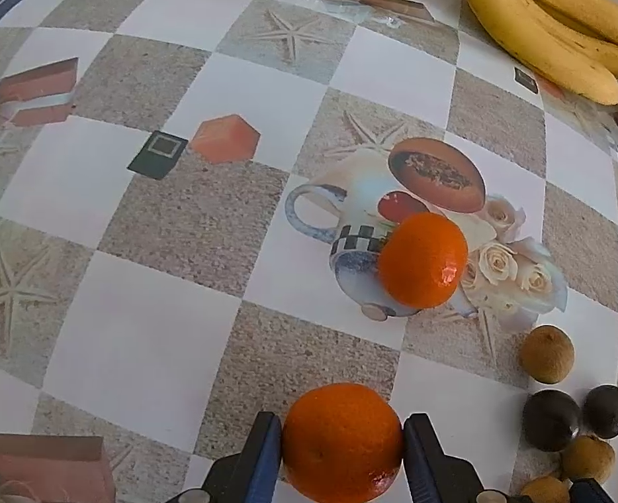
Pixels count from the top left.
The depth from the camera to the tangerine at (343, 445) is 0.10 m.
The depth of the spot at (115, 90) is 0.19 m.
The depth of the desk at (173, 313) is 0.15 m.
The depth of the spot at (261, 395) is 0.14 m.
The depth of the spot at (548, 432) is 0.13 m.
